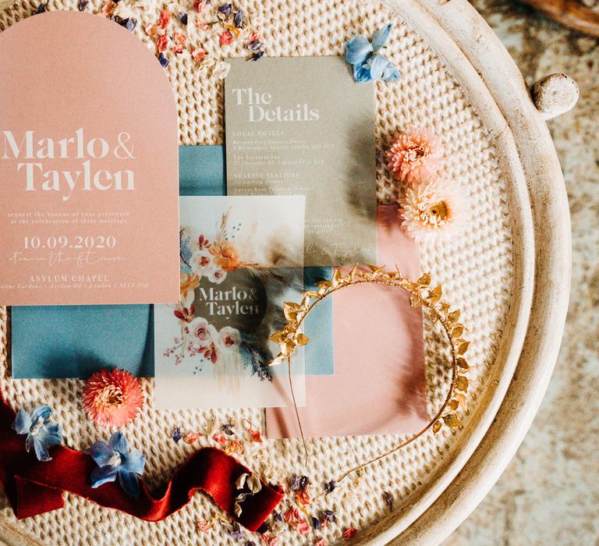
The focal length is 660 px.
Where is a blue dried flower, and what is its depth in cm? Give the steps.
Location: (117, 464)
Opposite edges: (97, 441), (139, 495)
Apparent size = sqrt((139 - 97)**2 + (495 - 441)**2) = 68 px
Real size ~ 4.7 cm
Distance = focal length * real size / apparent size = 660 * 4.7 / 68 = 45.6 cm
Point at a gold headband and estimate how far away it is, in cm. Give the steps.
Location: (416, 300)
Opposite edges: (286, 302), (467, 378)
Apparent size = sqrt((467 - 286)**2 + (378 - 302)**2) = 196 px
Real size ~ 13.4 cm
Distance = focal length * real size / apparent size = 660 * 13.4 / 196 = 45.1 cm
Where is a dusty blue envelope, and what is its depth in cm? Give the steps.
Location: (135, 324)
Opposite edges: (13, 356), (329, 267)
Apparent size = sqrt((329 - 13)**2 + (356 - 267)**2) = 328 px
Real size ~ 22.8 cm
Distance = focal length * real size / apparent size = 660 * 22.8 / 328 = 45.9 cm
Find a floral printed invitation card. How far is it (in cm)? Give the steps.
Location: (232, 305)
Opposite edges: (211, 406), (253, 196)
Apparent size = sqrt((253 - 211)**2 + (406 - 196)**2) = 214 px
Real size ~ 15.1 cm
Distance = focal length * real size / apparent size = 660 * 15.1 / 214 = 46.6 cm
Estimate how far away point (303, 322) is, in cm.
46.4
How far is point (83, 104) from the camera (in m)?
0.451
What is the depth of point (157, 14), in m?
0.458
